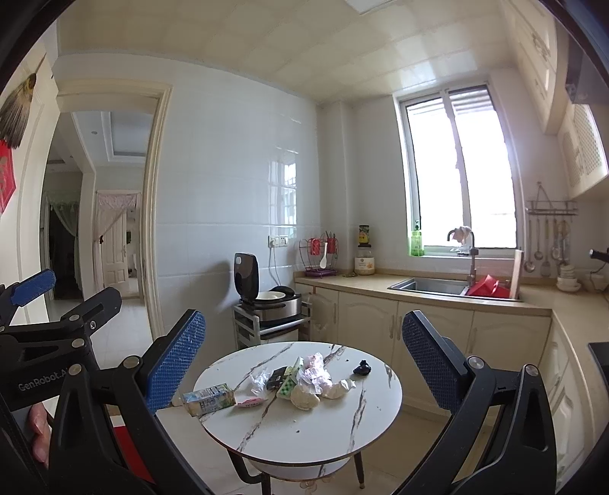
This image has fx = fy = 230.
Prompt: From this vantage point, how far off is the open rice cooker? Measure in feet. Answer in a sentence.
Response: Seen from the camera, the open rice cooker lies at a depth of 5 ft.

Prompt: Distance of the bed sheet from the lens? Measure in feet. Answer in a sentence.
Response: I can't find the bed sheet in this picture.

Prompt: For this image, determine the depth of point column 257, row 196. Measure in feet. Answer in a sentence.
Response: In this image, the depth of point column 257, row 196 is roughly 5 ft.

Prompt: Give the pixel coordinates of a small dark scrap.
Response: column 362, row 368

